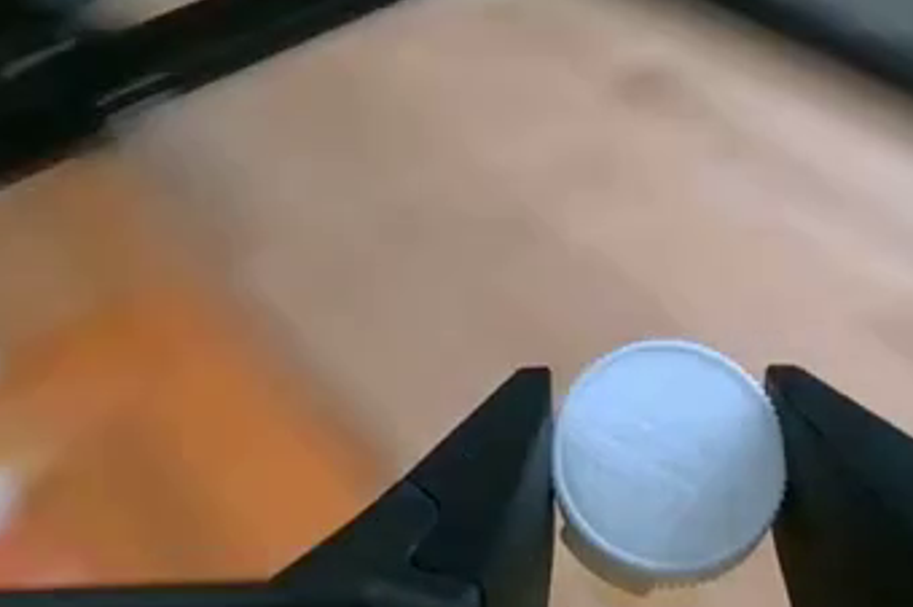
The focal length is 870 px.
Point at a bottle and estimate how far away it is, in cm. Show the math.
Pixel: (669, 463)
Edge pixels: (649, 342), (688, 583)
Size in pixels = √((688 - 649)² + (583 - 342)²) = 244 px
Actual size ≈ 2.5 cm
Depth = focal length · actual size / size in pixels = 870 · 2.5 / 244 = 8.9 cm
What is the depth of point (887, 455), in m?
0.079
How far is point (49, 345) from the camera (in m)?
0.384
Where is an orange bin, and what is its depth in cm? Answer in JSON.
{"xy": [6, 498], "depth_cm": 32.6}
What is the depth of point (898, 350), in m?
0.344
